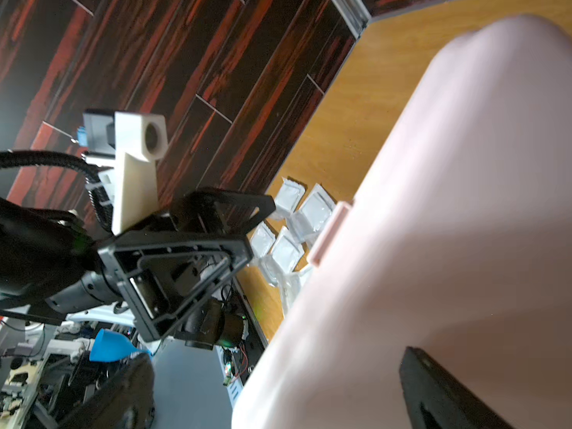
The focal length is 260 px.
Query: the depth at the point at <308, 227> in centimeters? Number only.
Result: 54.7
Query: The point at <16, 94> — depth in centimeters? Number only.
Result: 48.6
Query: What depth would a depth sensor at the camera report for the point at <570, 206> in centimeters? Number only.
Result: 9.4
Query: Can you estimate how far the point at <302, 216> is from the point at <349, 40> in centimeters? Number only.
Result: 53.6
Query: How far are the point at <191, 300> and the point at <16, 94> from each other in centimeters? Number only.
Result: 62.7
